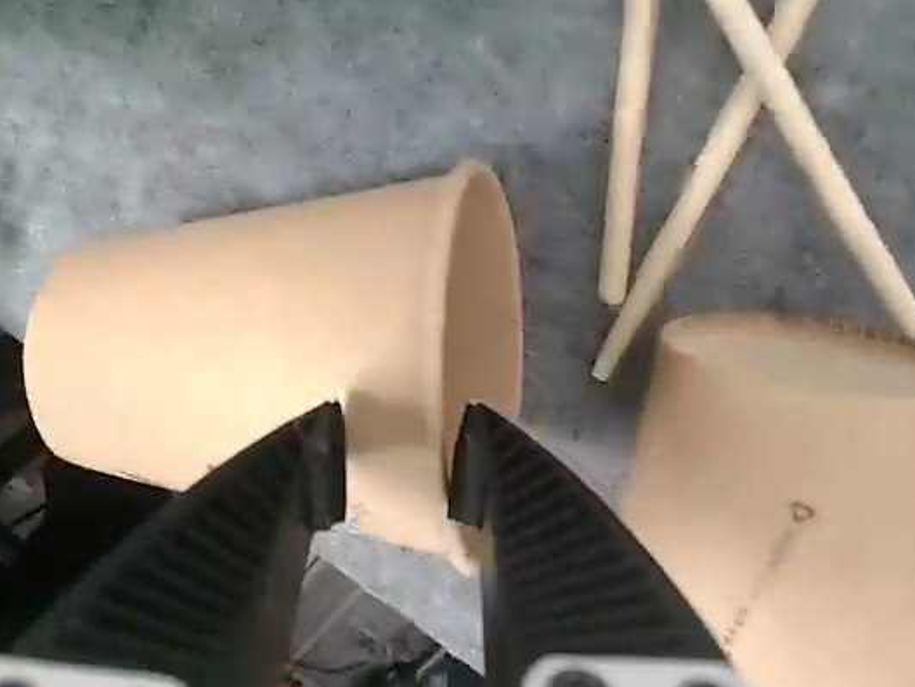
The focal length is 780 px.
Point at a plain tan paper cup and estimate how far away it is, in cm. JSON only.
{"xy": [175, 342], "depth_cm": 16.1}
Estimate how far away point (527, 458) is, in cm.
11.7
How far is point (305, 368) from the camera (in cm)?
14.6
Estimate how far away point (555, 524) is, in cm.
10.2
